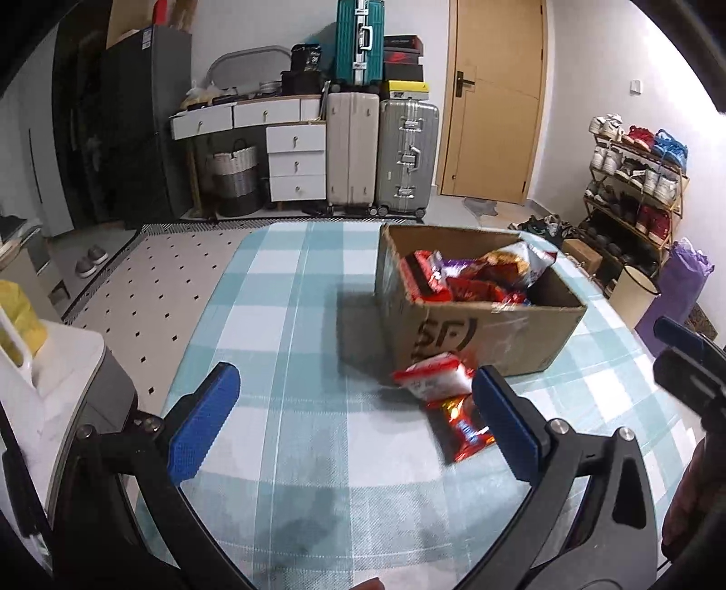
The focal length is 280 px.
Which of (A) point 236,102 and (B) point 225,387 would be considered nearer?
(B) point 225,387

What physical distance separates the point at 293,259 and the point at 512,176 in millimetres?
2427

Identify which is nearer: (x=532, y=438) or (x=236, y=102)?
(x=532, y=438)

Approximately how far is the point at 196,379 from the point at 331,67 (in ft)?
5.755

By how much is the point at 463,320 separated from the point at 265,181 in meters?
1.776

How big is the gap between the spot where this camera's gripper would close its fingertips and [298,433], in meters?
0.145

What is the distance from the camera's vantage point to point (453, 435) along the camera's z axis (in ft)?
0.726

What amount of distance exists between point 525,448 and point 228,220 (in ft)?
6.133

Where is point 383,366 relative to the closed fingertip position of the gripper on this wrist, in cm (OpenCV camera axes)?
(3.0, 5.3, 16.0)

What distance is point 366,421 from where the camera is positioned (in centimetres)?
23.7

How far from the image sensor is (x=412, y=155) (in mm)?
1507

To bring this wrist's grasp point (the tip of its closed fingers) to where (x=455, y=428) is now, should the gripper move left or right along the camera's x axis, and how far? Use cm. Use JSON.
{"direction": "right", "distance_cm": 8.6}

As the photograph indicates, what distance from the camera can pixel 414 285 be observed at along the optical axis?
280mm

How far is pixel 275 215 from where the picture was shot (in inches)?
67.20

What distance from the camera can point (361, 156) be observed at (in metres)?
1.524

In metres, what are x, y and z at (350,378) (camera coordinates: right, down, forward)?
(-0.005, 0.098, 0.277)

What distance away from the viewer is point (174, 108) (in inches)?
51.84

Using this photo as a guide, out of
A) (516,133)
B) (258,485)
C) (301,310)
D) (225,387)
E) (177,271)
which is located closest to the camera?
(225,387)

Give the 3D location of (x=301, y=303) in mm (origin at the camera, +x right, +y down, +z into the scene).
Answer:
(-72, 26, 368)

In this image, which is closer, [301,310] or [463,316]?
[463,316]

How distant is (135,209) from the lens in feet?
5.034

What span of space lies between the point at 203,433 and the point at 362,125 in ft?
5.393

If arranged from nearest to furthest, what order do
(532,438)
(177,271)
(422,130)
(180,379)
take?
(532,438), (180,379), (177,271), (422,130)

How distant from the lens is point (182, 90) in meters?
1.328

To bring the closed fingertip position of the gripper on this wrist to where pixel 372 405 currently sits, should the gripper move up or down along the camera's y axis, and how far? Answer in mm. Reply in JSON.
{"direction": "down", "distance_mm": 82}

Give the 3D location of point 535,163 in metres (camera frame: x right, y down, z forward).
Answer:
(1.648, -1.111, 2.000)

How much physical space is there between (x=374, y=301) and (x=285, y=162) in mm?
1441
